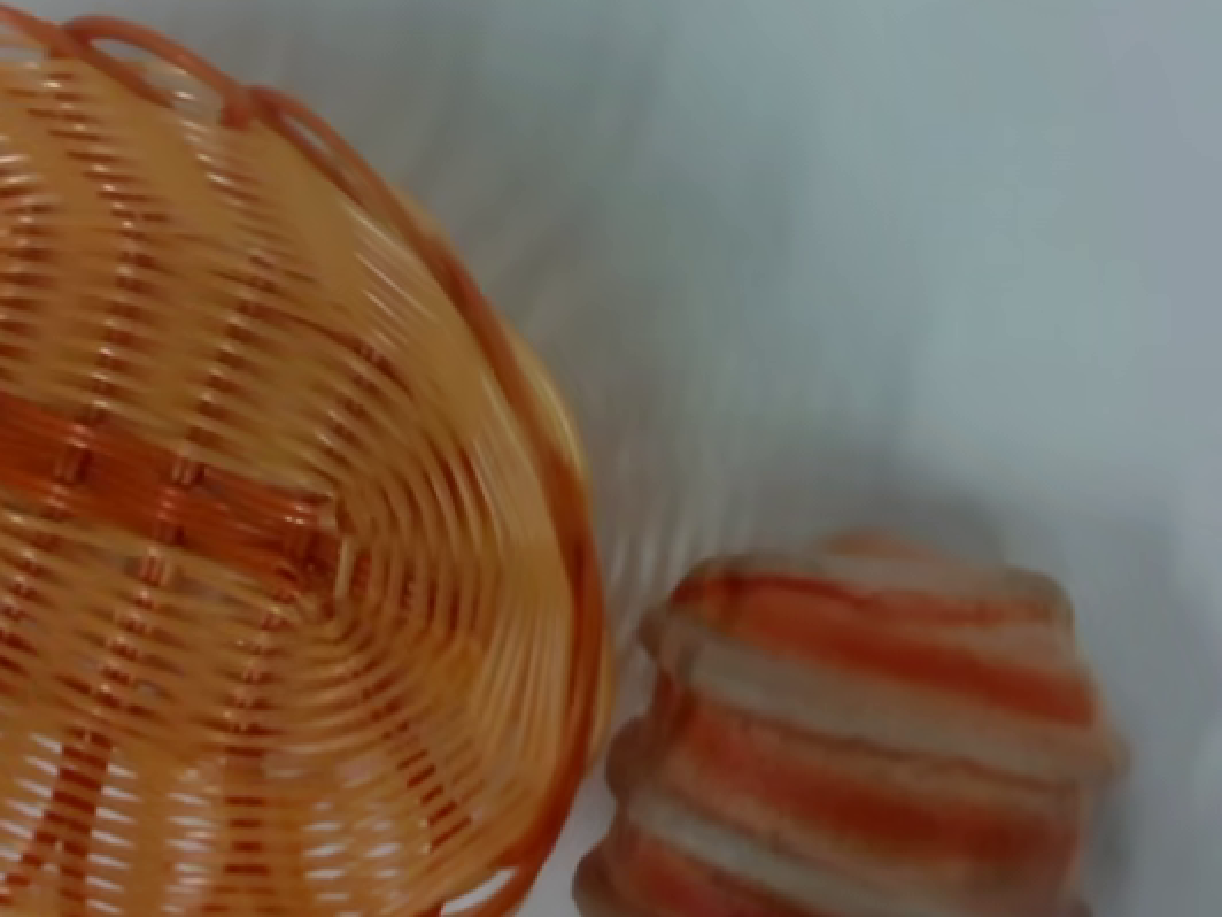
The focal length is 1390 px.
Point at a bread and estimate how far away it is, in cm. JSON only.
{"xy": [867, 741], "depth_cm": 16.8}
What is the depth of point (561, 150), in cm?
21.5
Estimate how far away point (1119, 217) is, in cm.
19.0
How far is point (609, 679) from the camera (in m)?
0.206
